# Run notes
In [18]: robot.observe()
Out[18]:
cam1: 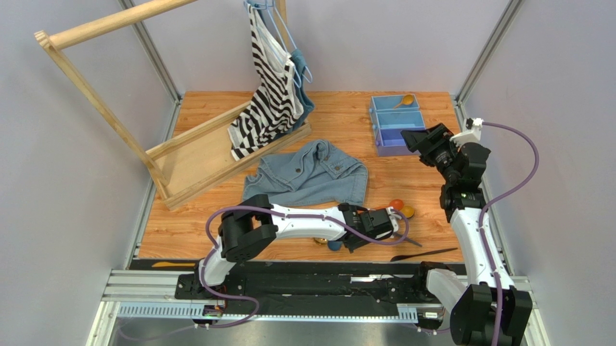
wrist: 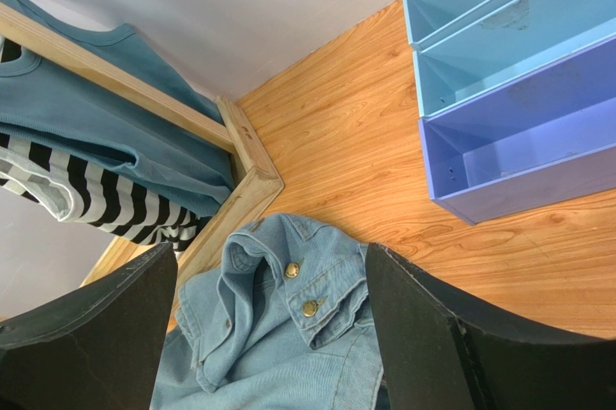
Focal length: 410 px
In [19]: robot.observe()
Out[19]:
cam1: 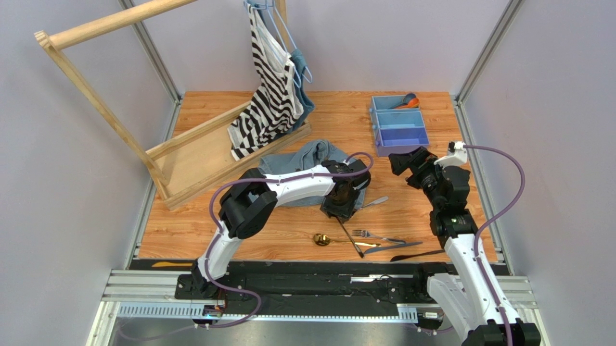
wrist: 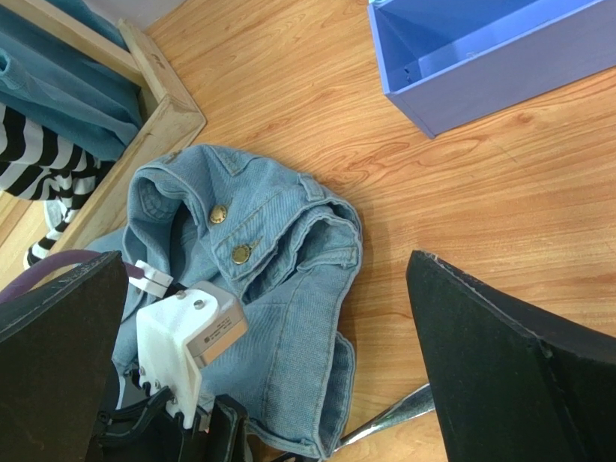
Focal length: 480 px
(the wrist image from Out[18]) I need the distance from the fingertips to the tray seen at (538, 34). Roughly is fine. 0.34 m
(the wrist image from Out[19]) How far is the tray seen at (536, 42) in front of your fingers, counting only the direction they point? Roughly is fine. 0.16 m
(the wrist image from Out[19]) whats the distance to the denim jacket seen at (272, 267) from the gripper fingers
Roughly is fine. 0.24 m
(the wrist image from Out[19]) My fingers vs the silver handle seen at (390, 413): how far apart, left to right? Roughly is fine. 0.08 m to the right
